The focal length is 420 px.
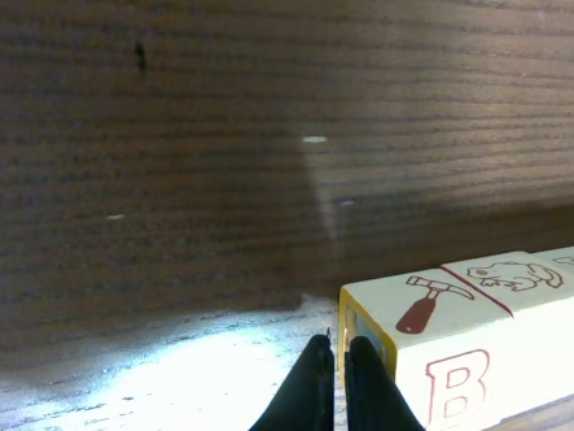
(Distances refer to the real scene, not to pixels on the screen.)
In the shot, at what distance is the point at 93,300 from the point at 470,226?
9.6 cm

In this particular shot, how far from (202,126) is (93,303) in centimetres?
4.3

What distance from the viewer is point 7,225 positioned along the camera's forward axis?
8.4cm

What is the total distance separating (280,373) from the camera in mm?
111

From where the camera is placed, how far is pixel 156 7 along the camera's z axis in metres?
0.080

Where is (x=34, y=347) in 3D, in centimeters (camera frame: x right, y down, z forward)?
(-5.0, 2.6, 9.1)

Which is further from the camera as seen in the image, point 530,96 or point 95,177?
point 530,96

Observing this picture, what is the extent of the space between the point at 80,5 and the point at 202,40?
0.021 meters

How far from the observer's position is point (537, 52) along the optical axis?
10.5 centimetres

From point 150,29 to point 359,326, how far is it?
0.249 ft

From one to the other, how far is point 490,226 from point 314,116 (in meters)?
0.063

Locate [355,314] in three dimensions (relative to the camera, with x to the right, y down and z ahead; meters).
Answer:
(0.017, 0.024, 0.100)

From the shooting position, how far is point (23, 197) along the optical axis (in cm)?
8.3

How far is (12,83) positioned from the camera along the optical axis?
7.8cm

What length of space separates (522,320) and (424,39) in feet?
0.225

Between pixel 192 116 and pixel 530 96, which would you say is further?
pixel 530 96

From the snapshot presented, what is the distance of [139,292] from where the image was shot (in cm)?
9.4

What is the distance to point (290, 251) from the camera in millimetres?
101

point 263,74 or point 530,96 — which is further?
point 530,96

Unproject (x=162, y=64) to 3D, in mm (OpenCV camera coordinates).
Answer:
(-23, -29, 83)

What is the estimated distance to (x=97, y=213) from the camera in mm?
88
